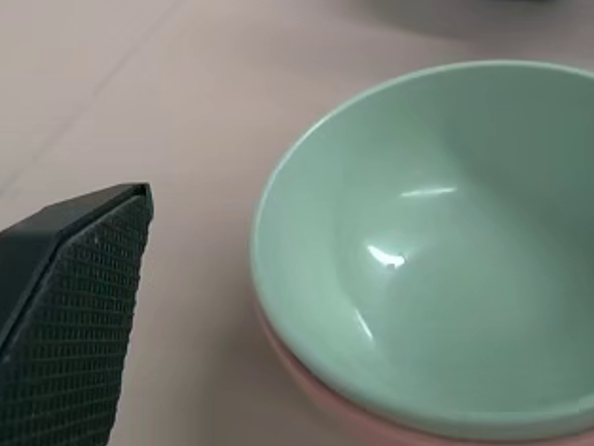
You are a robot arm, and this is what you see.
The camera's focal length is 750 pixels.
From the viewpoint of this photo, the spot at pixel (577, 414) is 16.6 cm away.
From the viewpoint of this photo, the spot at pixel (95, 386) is 8.3 cm away.
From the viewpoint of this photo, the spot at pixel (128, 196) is 9.8 cm away.
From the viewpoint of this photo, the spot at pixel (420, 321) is 25.4 cm away.
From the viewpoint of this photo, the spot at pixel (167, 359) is 26.1 cm away.
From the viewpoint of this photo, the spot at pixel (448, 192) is 28.0 cm away.
